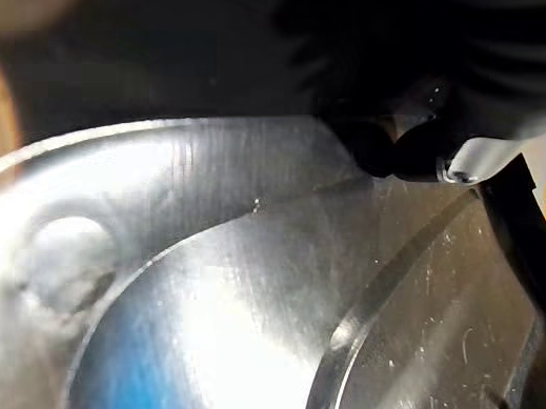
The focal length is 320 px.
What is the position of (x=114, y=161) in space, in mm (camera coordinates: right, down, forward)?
(-30, -8, 64)

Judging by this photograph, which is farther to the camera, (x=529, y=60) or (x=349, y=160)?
(x=349, y=160)

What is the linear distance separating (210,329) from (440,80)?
0.087m

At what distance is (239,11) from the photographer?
0.062 meters

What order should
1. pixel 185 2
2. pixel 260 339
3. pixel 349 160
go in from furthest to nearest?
pixel 349 160
pixel 260 339
pixel 185 2

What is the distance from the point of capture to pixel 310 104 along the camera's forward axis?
8.8 cm

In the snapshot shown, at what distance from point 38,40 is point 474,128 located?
8.8 cm

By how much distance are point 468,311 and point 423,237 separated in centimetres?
4.8

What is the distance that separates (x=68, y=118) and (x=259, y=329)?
2.31 inches

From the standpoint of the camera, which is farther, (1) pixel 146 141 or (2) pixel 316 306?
(2) pixel 316 306

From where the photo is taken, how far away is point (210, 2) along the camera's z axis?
0.190 feet

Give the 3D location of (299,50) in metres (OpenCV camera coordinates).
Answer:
(0.006, -0.036, 0.078)

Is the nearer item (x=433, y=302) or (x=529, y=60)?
(x=529, y=60)

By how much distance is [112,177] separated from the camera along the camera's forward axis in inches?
2.52

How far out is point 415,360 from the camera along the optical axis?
0.362ft

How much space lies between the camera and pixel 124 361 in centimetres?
6.1

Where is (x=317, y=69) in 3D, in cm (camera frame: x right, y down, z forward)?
(1.2, -3.4, 8.4)

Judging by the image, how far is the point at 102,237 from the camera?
63 millimetres

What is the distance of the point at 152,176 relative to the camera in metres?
0.067

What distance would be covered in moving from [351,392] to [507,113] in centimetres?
8.3

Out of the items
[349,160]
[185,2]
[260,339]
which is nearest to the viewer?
[185,2]

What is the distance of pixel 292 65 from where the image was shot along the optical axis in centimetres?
7.9

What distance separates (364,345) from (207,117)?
0.080 metres
